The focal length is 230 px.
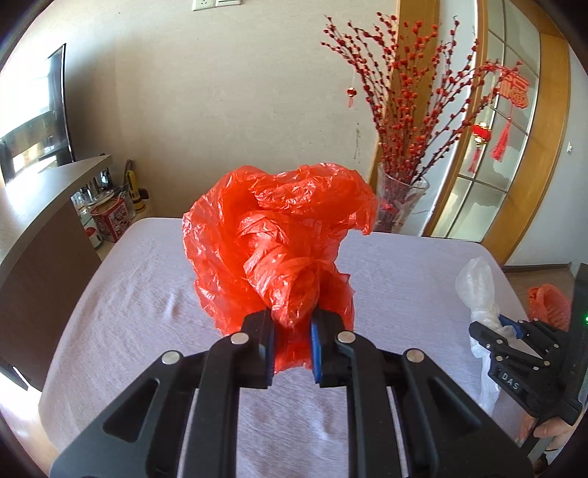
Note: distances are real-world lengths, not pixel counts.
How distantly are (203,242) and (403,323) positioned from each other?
224 millimetres

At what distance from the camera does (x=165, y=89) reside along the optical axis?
0.584 m

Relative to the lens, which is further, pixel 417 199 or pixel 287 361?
pixel 417 199

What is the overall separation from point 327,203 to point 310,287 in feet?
0.195

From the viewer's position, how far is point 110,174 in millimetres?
775

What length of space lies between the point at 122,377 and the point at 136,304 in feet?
0.299

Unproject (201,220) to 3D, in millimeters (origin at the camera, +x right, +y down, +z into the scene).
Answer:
(-56, -12, 131)

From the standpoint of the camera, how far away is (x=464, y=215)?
1274mm

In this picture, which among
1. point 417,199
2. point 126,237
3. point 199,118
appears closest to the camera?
point 126,237

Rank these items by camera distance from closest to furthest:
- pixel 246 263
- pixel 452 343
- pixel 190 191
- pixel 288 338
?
1. pixel 288 338
2. pixel 246 263
3. pixel 452 343
4. pixel 190 191

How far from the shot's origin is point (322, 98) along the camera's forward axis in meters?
0.643

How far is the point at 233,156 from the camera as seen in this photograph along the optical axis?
0.781m

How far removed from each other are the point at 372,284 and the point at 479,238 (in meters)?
1.856

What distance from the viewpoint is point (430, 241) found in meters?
0.345

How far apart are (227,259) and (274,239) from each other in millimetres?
29

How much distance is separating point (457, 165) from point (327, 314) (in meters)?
0.997

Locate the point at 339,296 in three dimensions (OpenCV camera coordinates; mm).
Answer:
(25, 30, 117)

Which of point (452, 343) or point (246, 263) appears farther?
point (452, 343)

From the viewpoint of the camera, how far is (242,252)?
126 mm

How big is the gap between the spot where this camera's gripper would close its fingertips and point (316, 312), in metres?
0.037

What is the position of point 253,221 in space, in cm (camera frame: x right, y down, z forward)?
(-2.2, -1.1, 12.8)

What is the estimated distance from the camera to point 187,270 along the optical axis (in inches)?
10.18

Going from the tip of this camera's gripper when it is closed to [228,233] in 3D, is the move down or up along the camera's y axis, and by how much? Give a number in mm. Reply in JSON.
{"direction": "up", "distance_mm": 39}

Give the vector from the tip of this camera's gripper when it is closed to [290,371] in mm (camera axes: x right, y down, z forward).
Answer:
(-2, 83, 48)

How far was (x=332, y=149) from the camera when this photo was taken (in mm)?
765

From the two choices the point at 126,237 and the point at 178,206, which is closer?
the point at 126,237

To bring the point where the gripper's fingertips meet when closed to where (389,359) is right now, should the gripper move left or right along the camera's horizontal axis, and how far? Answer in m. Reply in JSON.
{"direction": "right", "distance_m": 0.037}
